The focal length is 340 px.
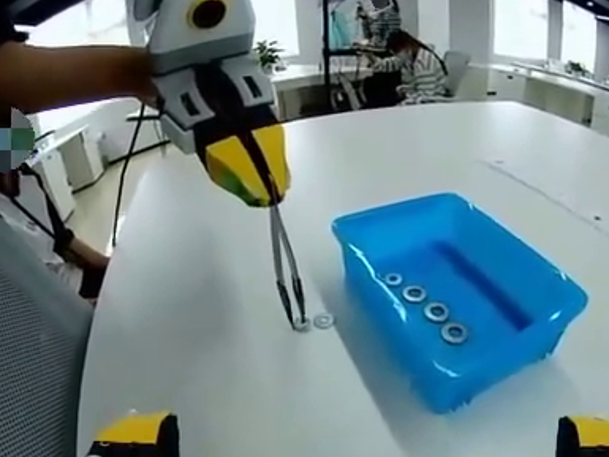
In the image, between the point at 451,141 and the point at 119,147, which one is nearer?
the point at 451,141

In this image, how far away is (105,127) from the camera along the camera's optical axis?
12.564 feet

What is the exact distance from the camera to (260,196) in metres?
0.182

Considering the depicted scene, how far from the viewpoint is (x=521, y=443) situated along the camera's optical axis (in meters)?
0.130

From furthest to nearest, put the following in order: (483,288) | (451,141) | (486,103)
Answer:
(486,103) > (451,141) > (483,288)

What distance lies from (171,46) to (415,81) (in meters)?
2.222

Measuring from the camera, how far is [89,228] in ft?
8.126

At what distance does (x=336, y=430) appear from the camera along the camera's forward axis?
6.62 inches

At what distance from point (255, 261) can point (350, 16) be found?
195.4cm

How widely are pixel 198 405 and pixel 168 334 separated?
0.082 m

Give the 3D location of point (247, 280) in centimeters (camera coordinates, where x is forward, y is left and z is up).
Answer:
(30.5, 5.4, -4.7)

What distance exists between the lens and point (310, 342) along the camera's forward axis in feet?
0.758

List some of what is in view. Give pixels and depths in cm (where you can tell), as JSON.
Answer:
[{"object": "washer", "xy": [325, 320], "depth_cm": 24.8}, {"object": "tweezers", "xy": [285, 271]}]

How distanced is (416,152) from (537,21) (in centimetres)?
582.0

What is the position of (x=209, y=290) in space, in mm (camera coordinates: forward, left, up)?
(303, 91, -55)

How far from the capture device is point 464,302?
0.234 meters

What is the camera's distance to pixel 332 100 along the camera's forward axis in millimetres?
2328

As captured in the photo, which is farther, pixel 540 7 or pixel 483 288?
pixel 540 7
